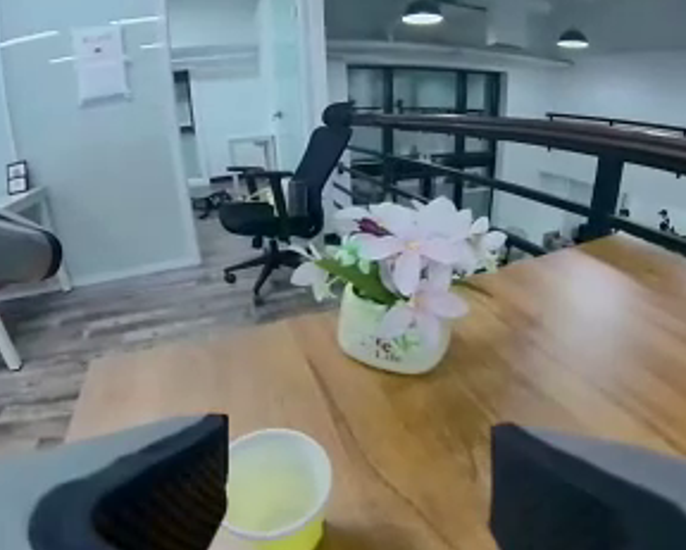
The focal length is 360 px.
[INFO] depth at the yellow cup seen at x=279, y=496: 23 cm
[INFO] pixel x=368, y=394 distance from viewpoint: 36 cm
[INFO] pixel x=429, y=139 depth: 670 cm
